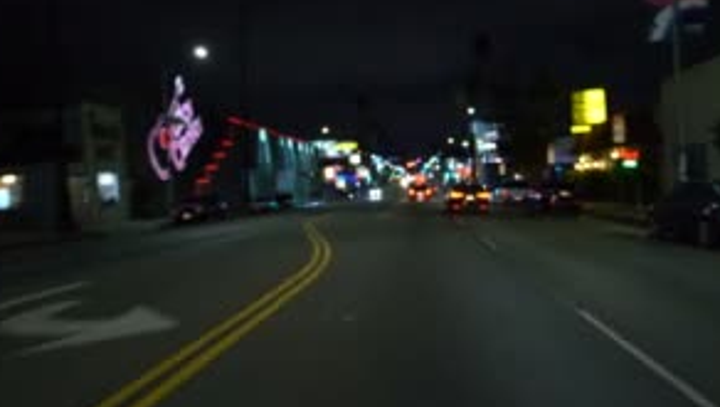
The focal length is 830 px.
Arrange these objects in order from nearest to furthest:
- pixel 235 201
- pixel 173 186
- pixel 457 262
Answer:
pixel 457 262 → pixel 173 186 → pixel 235 201

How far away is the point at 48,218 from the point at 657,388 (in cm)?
3801

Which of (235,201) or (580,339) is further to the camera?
(235,201)

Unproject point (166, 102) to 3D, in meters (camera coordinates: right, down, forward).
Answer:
(-10.77, -5.68, 47.86)

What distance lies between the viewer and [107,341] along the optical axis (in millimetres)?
9382

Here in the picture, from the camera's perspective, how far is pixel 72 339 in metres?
9.63

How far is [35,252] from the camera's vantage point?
26.9 metres

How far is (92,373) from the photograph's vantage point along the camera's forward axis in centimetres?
775

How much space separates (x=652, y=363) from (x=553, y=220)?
2767 cm

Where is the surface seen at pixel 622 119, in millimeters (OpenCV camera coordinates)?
(16012, -5091, 49066)

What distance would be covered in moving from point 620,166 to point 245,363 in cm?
3877

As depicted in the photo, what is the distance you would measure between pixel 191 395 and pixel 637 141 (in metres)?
49.4

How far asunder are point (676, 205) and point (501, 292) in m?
10.1

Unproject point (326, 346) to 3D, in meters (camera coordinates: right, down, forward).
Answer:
(-0.33, 1.48, 8.59)

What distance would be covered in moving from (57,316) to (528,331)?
635 centimetres

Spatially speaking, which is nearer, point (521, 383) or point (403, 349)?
point (521, 383)

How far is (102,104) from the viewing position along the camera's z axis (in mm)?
46165

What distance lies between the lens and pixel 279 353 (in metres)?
8.29

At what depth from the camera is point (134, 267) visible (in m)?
18.6

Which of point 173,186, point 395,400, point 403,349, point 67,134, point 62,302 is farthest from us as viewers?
point 173,186

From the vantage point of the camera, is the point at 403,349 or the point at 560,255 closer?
the point at 403,349

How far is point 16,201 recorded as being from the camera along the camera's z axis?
44020mm

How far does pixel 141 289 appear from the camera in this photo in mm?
14195
